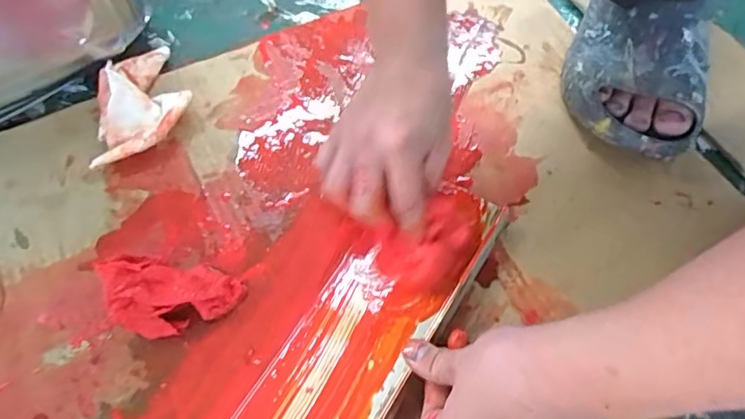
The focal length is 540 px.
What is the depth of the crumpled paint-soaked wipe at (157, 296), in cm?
38.9
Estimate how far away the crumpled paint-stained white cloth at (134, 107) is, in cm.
48.3
